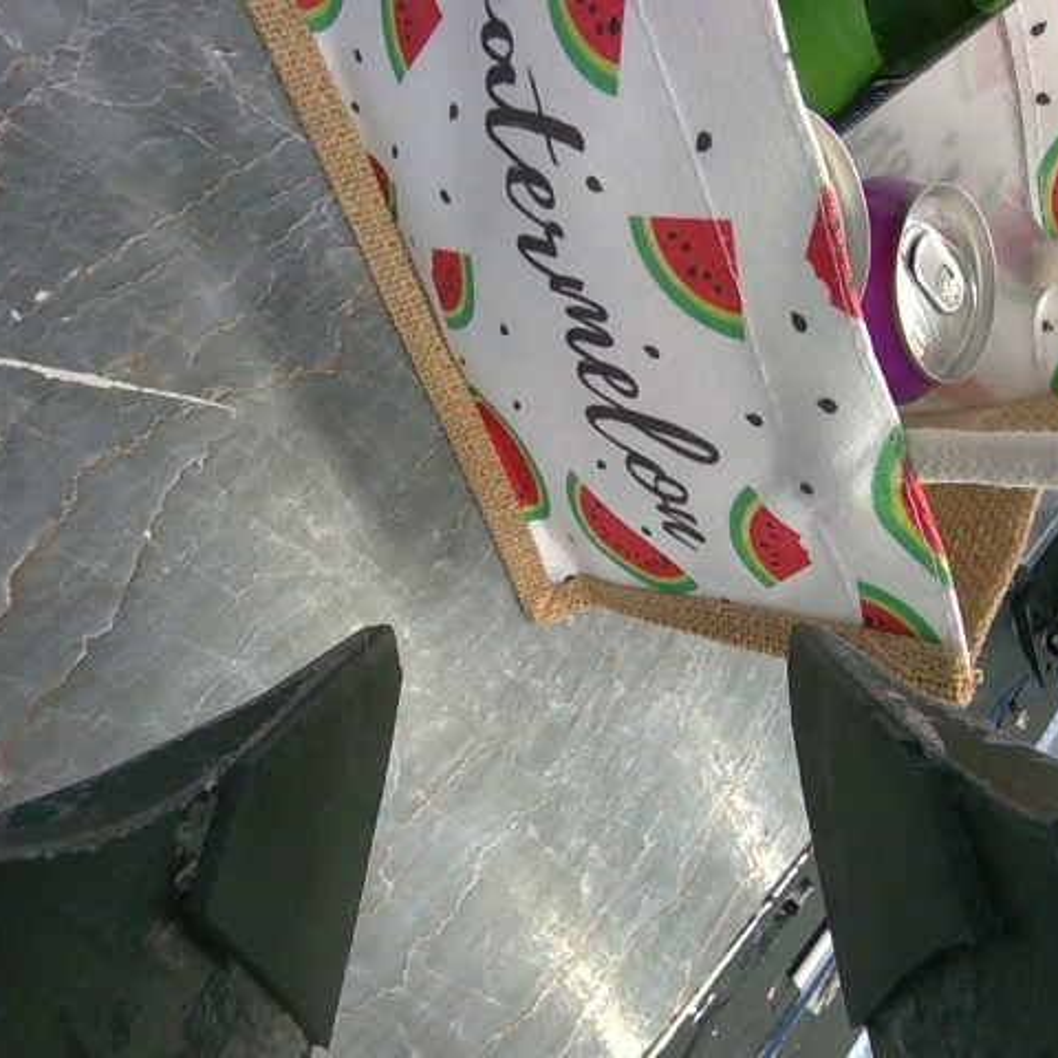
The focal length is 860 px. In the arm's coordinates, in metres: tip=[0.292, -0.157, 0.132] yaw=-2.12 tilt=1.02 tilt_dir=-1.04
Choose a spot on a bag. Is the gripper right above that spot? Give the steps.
Bag: at (591, 208)
Spot straight below the gripper: (325, 586)
Offset right in the image ~ 0.021 m
Offset up in the image ~ 0.084 m
Image right, in the arm's axes = (cos(yaw), sin(yaw)) = (cos(-2.12), sin(-2.12)) = (-0.522, -0.853)
Image up, in the arm's axes = (-sin(yaw), cos(yaw)) = (0.853, -0.522)
Move = offset right * image right + offset up * image up = 0.021 * (-0.522, -0.853) + 0.084 * (0.853, -0.522) = (0.061, -0.062) m
New position = tip + move = (0.292, -0.157) + (0.061, -0.062) = (0.353, -0.219) m
Length of the move = sqrt(0.061**2 + (-0.062)**2) = 0.087 m
Lined up (within 0.02 m)? 0.087 >= 0.02, so no
